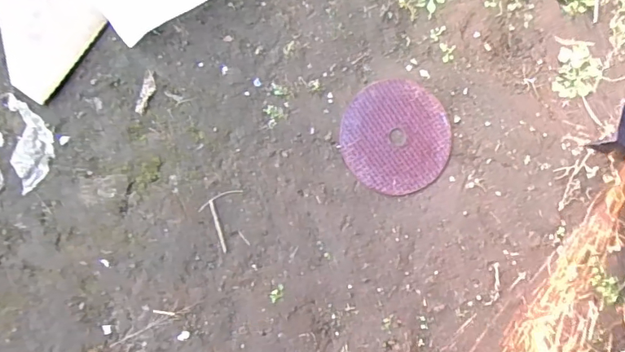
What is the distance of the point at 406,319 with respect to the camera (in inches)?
17.04

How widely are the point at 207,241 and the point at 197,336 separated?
7.8cm

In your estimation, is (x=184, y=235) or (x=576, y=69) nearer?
(x=184, y=235)

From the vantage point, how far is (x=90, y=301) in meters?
0.402

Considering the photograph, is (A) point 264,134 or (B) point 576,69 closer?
(A) point 264,134

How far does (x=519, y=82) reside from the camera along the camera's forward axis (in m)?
0.468

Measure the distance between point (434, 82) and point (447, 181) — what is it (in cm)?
9.2

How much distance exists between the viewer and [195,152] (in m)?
0.414

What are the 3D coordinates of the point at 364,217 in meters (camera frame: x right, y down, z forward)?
(0.046, 0.037, 0.432)

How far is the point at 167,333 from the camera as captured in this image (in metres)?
0.405

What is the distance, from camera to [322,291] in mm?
429

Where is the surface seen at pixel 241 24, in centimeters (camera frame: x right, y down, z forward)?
(-6.0, -12.9, 42.6)

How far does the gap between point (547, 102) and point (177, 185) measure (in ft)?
1.167

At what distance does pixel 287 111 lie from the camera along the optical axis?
1.415ft

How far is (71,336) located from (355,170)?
0.873 feet

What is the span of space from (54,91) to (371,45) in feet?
0.871

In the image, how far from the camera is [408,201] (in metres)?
0.445

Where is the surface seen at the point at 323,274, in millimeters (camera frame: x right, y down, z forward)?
(10, 86, 429)

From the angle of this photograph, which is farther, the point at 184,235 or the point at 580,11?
the point at 580,11

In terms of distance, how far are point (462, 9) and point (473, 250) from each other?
0.742ft

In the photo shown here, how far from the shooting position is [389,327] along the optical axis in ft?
1.414
